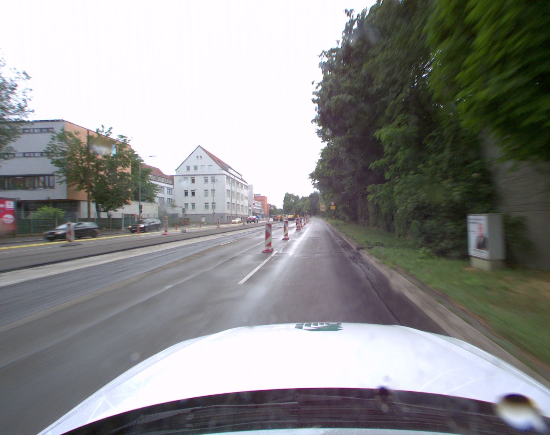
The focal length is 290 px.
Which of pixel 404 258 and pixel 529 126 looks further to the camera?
pixel 404 258

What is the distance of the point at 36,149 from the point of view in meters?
41.8

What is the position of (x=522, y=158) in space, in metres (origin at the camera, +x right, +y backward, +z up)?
(4.16, -4.23, 0.98)

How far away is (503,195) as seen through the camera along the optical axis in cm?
713

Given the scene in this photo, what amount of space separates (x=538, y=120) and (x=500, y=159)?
3.15 feet

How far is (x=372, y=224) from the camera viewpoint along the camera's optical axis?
1033 inches

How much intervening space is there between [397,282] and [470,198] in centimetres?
433

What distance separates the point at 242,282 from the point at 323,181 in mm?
29295

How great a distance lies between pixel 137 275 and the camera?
8.61m

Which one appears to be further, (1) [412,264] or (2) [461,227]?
(2) [461,227]

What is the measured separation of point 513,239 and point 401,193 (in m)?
3.85

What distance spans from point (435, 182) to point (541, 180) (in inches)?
113

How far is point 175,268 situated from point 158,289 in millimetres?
2601

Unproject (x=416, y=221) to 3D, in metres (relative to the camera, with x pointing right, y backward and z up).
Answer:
(4.67, -8.75, -0.13)

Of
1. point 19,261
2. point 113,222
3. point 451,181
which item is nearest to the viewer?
point 451,181

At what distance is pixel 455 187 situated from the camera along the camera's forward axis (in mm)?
8040

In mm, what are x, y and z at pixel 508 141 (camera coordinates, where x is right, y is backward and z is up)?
(4103, -4445, 1318)

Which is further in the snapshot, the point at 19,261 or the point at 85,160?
the point at 85,160

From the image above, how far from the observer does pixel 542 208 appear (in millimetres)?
6086

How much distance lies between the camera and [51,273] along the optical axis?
31.2 feet

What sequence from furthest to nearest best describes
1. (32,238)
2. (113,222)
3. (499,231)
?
1. (113,222)
2. (32,238)
3. (499,231)

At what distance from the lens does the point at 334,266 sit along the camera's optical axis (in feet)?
27.7

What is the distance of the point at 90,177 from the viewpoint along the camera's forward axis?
129 ft
